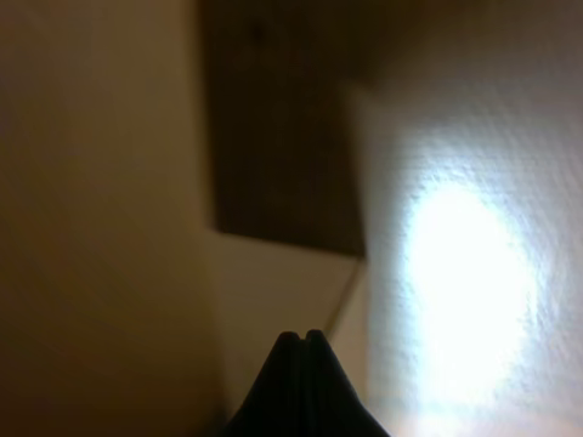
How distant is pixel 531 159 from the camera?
0.115 meters

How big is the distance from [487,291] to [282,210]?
0.083 metres

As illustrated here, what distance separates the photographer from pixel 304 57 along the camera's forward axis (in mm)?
130

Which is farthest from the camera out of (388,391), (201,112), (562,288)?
(388,391)

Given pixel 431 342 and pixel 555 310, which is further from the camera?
pixel 431 342

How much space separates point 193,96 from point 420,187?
91 millimetres

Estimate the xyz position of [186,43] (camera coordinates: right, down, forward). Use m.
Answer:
(-0.038, -0.064, 0.143)

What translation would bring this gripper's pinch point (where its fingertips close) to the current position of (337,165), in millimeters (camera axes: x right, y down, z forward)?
(15, -54, 49)

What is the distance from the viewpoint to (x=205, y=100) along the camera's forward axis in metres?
0.151

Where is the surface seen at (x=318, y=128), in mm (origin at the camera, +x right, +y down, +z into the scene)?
(10, -32, 140)

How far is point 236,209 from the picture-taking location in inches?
6.65

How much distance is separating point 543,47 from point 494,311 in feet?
0.298

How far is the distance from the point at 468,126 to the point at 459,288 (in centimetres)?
6.1

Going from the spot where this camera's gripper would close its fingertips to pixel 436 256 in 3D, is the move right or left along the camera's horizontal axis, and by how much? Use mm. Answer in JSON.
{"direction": "right", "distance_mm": 52}

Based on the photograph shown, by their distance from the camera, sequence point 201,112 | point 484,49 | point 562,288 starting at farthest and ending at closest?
1. point 201,112
2. point 562,288
3. point 484,49

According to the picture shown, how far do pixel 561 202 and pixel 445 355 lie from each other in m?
0.080

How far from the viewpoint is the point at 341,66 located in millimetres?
126

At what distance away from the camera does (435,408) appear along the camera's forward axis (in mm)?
181

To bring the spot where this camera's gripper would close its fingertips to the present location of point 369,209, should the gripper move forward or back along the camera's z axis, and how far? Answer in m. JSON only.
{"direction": "forward", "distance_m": 0.052}

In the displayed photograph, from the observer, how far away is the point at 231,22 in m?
0.135

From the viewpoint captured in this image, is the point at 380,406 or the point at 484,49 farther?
the point at 380,406

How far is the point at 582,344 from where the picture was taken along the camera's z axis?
13.6 cm

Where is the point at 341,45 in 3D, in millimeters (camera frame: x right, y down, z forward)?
(16, -54, 123)

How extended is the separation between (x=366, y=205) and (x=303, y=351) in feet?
0.252

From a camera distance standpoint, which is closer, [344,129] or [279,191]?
[344,129]

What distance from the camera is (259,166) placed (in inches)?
6.17

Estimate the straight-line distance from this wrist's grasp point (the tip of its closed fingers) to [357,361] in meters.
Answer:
0.104
